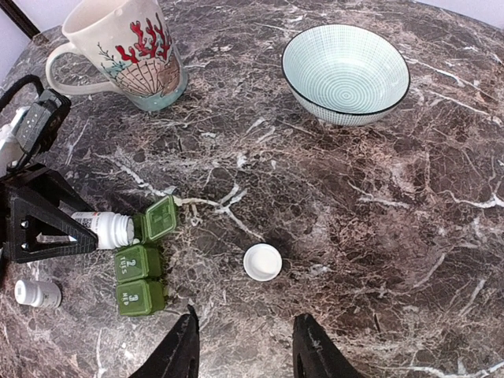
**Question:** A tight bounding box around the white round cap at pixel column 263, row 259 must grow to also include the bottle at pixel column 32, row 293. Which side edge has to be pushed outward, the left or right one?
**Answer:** left

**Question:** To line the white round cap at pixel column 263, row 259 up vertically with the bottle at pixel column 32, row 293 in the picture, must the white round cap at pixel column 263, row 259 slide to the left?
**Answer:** yes

